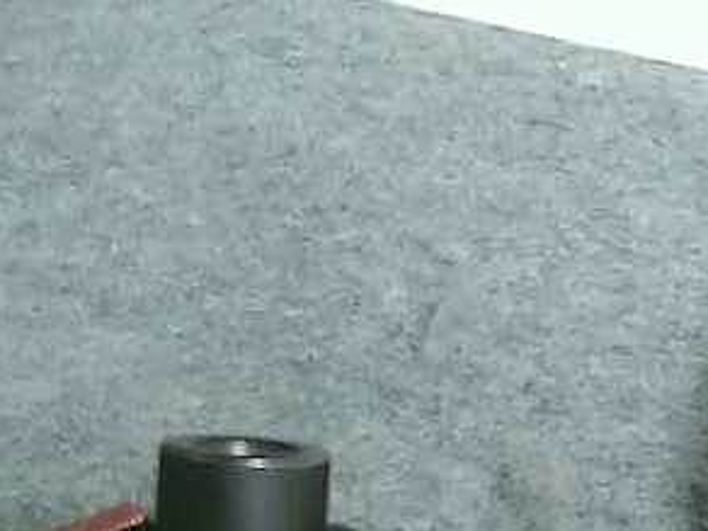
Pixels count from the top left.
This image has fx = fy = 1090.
the depth at the point at (464, 197)? Use a full sentence.
The point at (464, 197) is at a depth of 35.0 centimeters.

Where along the depth axis is the point at (466, 457), counting from the camera? Use a full sentence.
From the viewpoint of this photo, the point at (466, 457) is 26.3 centimeters away.

What's the distance to the point at (13, 500) from the camera position? Use a full sentence.
The point at (13, 500) lies at roughly 24.2 centimeters from the camera.

I want to know how far the point at (81, 229) is from the camera. Use a full sentence.
Seen from the camera, the point at (81, 229) lies at a depth of 32.4 centimeters.

Estimate depth: the point at (689, 379). Use a full sentence.
The camera's distance to the point at (689, 379) comes out to 29.0 centimeters.

